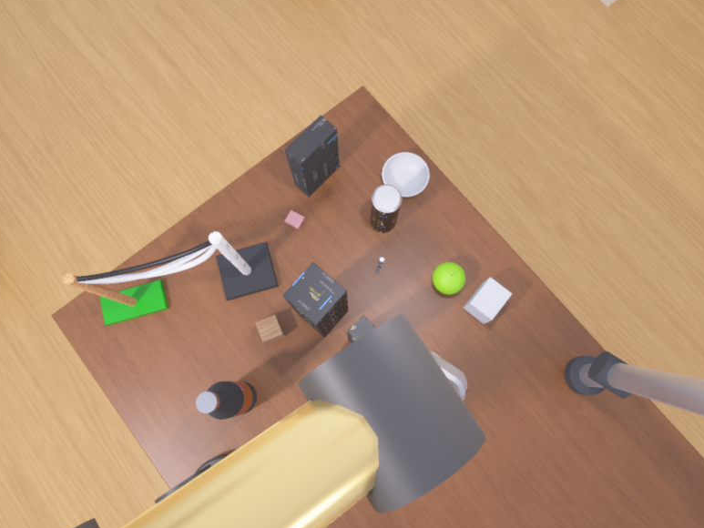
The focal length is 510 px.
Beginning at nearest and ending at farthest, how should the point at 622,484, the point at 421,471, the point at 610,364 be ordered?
the point at 421,471 < the point at 610,364 < the point at 622,484

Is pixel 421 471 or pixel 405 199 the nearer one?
pixel 421 471

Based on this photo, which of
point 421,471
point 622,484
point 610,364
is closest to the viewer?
point 421,471

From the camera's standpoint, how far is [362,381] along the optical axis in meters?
0.315

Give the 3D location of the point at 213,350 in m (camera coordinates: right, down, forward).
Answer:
(-0.264, 0.164, 0.980)

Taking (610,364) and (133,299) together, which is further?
(133,299)

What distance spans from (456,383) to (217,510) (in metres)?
0.255

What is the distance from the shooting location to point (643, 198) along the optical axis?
200.5cm

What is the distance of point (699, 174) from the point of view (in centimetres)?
202.6

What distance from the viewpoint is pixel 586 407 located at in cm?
95.3

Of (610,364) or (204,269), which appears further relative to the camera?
(204,269)

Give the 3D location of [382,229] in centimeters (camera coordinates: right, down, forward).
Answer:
(6.1, -6.7, 100.5)

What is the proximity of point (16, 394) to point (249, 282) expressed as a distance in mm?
1393

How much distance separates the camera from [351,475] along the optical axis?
0.303 meters

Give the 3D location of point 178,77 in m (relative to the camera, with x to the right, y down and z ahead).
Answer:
(-0.716, -0.771, 2.131)

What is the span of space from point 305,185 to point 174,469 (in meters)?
0.577

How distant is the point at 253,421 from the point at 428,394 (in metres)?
0.704

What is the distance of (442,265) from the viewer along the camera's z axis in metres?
0.970

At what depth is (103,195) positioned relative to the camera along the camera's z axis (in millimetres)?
2017

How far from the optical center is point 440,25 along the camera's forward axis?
218.2cm

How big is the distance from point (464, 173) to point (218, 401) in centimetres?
154.0

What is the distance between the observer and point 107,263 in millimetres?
1955

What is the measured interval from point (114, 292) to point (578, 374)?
0.840 m
